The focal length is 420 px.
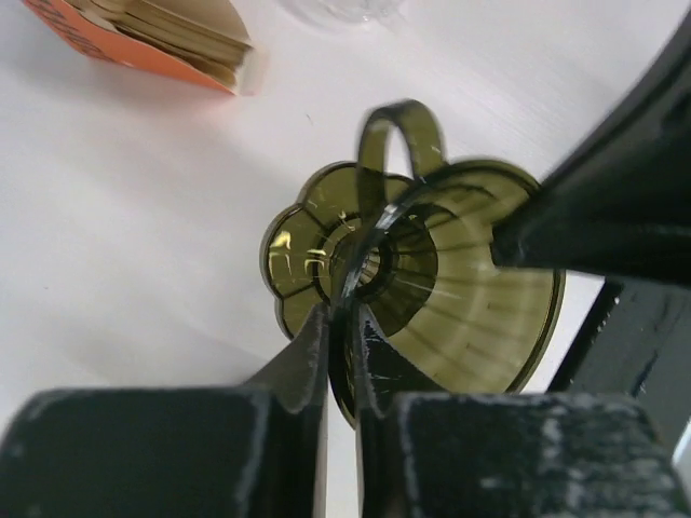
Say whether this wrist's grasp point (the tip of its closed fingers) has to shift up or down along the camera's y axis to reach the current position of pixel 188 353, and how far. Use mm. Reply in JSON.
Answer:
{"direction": "down", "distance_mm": 56}

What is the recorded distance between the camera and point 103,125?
34.6 cm

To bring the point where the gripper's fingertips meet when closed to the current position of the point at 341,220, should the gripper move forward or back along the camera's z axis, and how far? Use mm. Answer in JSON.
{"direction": "forward", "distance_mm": 37}

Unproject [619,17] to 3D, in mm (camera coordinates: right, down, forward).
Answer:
(267, -242, 413)

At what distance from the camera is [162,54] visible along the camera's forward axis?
0.942ft

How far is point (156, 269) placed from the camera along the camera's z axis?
1.128 ft

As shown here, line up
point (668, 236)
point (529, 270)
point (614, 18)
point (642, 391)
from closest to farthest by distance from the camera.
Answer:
point (668, 236) → point (529, 270) → point (642, 391) → point (614, 18)

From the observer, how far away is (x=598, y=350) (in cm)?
38.5

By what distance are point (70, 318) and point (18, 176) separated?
0.401 feet

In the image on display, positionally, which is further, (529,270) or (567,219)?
(529,270)

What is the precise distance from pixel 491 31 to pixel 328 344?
40.1 centimetres

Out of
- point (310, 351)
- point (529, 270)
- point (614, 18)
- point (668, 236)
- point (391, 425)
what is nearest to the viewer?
point (391, 425)

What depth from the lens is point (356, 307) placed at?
0.450 feet

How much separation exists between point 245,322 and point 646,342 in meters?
0.366

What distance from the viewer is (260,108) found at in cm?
36.3

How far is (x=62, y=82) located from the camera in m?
0.344

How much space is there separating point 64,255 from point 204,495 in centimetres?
37.7

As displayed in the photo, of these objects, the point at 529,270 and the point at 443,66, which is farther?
the point at 443,66

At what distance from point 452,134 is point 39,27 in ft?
1.181

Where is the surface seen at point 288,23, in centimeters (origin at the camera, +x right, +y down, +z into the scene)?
(-5.4, -21.2, 37.1)

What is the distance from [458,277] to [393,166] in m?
0.207

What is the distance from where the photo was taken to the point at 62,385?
0.329 metres

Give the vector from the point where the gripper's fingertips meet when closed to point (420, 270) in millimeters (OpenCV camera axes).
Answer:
(34, -14, 42)

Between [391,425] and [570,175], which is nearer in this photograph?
[391,425]

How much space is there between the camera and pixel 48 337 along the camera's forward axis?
13.00 inches

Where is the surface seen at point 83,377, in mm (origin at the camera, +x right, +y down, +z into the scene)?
(-211, 91, 331)

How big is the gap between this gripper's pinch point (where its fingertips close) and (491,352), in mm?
72
